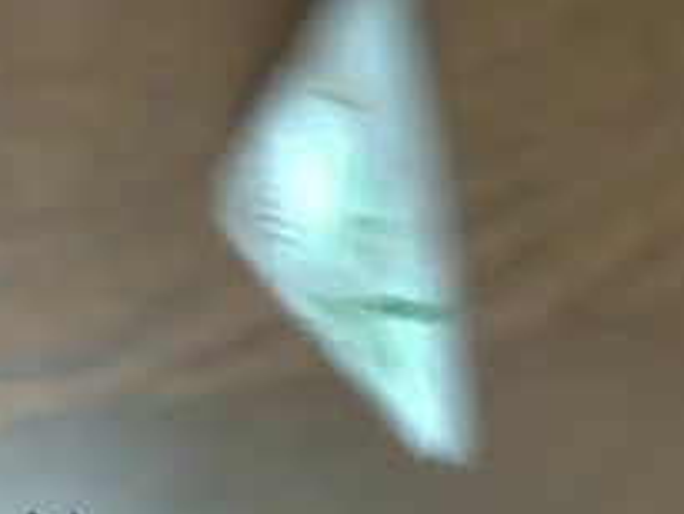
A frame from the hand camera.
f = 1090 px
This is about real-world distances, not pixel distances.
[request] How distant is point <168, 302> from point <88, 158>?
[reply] ~5.4 cm
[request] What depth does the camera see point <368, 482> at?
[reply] ~37.4 cm
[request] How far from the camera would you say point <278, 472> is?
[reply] ~37.0 cm
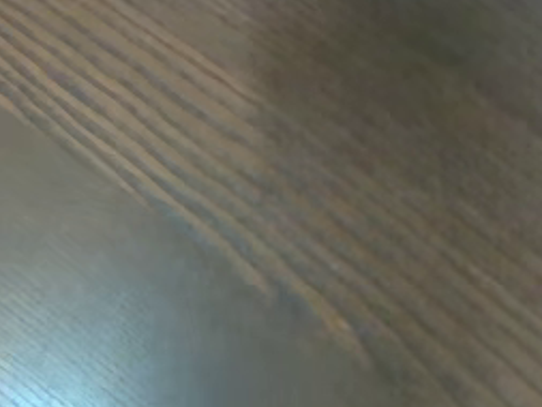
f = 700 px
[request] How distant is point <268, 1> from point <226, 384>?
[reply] ~19.9 cm
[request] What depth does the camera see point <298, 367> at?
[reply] ~36.2 cm
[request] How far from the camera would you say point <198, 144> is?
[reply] ~36.4 cm
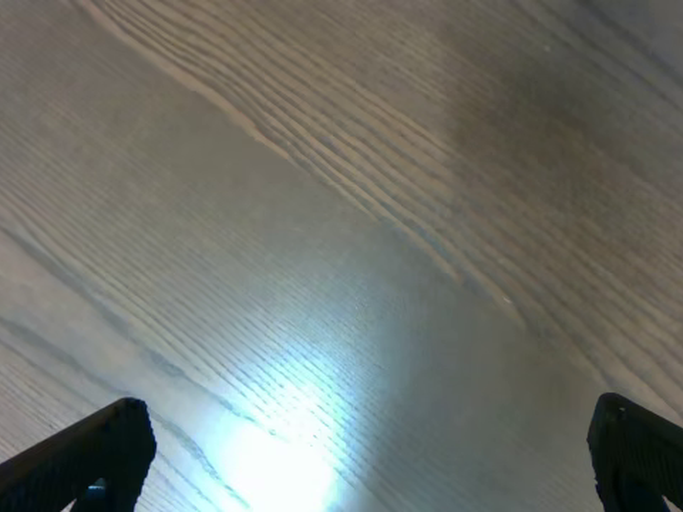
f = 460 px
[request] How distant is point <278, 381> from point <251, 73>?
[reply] ~25.0 cm
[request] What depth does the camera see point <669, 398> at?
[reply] ~33.4 cm
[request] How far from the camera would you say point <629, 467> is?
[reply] ~7.7 cm
